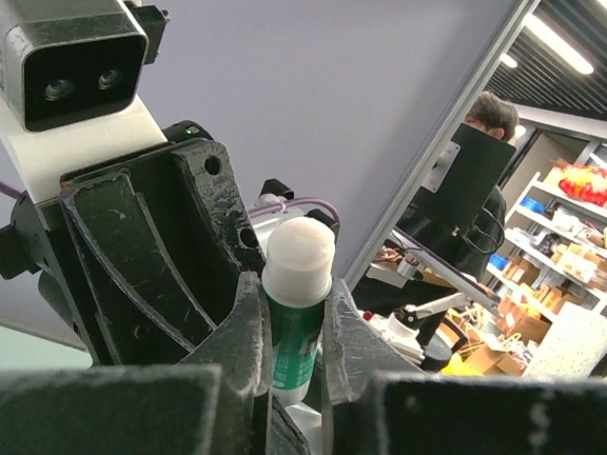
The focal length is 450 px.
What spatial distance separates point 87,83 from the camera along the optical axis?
0.156 m

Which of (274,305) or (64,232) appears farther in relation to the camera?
(64,232)

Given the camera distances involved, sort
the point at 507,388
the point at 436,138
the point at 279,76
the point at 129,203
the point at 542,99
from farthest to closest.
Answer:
the point at 542,99 > the point at 436,138 > the point at 279,76 > the point at 129,203 > the point at 507,388

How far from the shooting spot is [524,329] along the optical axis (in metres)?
3.971

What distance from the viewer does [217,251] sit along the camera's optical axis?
0.178 metres

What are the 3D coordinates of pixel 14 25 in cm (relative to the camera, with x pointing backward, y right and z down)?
(-13.3, -8.4, -5.9)

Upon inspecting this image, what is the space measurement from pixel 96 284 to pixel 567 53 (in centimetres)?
440.5

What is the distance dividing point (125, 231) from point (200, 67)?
25.28 inches

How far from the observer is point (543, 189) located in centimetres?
439.3

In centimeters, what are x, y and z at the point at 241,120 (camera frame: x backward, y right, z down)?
(-77.7, -10.5, -18.3)

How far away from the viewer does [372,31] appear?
0.764 meters

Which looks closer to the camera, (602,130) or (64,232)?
(64,232)

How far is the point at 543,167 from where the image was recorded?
4.594m

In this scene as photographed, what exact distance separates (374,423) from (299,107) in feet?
2.581

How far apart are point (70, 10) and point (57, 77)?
0.069 feet

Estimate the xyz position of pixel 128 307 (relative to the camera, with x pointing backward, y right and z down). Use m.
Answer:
(-0.169, -0.065, 0.030)

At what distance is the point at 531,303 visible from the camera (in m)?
4.083

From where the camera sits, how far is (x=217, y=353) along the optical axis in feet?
0.282

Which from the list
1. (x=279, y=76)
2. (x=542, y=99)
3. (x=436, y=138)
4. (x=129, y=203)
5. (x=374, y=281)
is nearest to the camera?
(x=129, y=203)

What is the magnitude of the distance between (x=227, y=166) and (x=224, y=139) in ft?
2.030

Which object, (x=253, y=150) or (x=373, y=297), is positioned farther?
(x=373, y=297)

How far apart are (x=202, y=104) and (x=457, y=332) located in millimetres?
3130

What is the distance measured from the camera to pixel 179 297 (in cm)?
16.2
